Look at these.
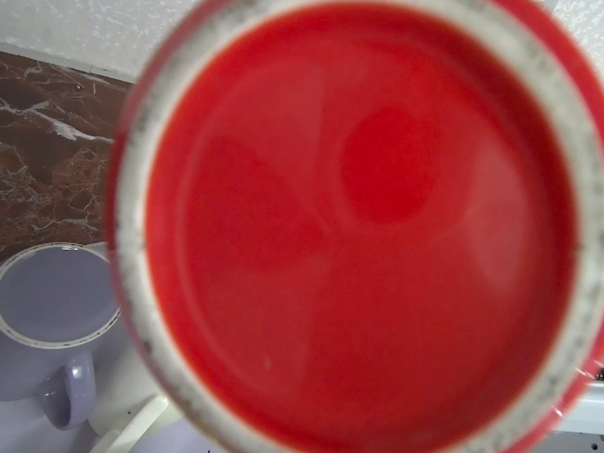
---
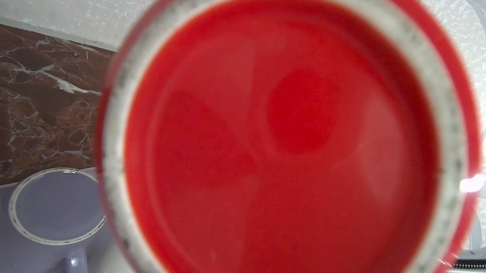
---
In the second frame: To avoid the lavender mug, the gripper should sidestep right.
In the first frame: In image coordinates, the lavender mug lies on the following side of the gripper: left.
